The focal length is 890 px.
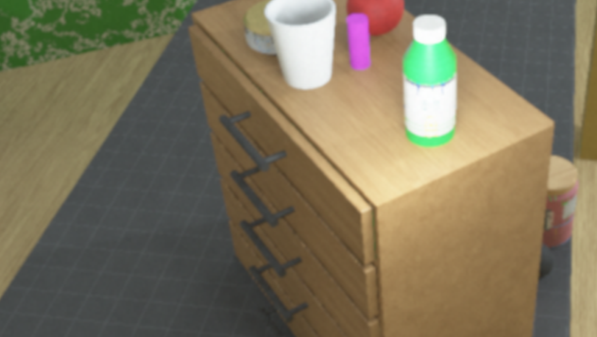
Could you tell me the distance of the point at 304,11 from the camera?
102.9 centimetres

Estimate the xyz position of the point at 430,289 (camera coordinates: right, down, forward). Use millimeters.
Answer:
(146, 134, 981)

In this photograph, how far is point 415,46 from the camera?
2.844 feet

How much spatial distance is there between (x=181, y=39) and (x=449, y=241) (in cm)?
115.0

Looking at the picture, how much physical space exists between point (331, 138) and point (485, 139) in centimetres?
16.3

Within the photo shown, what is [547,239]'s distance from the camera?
1.36 meters

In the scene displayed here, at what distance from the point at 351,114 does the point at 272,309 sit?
411 mm

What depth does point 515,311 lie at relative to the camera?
1098 millimetres

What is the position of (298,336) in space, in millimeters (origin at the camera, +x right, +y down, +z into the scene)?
(1, 238, 1279)

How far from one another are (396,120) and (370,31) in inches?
6.33

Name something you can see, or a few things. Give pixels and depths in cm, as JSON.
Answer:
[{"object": "bottle", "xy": [429, 85], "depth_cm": 87.2}, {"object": "cylinder", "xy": [359, 41], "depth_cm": 102.1}, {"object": "cup", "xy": [303, 42], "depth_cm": 97.7}]

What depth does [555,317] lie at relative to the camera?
50.16 inches

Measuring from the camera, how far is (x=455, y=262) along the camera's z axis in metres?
0.98

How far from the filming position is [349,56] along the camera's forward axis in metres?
1.04

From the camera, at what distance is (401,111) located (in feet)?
3.20
